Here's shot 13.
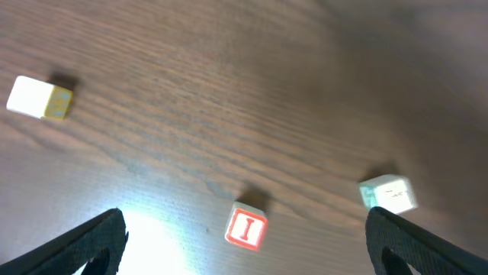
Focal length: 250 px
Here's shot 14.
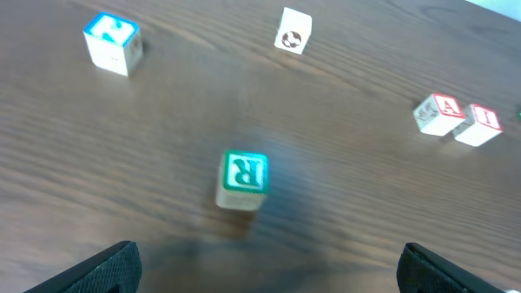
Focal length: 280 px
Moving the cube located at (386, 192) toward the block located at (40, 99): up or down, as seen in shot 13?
up
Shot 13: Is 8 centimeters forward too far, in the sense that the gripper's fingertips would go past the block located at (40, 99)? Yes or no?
no
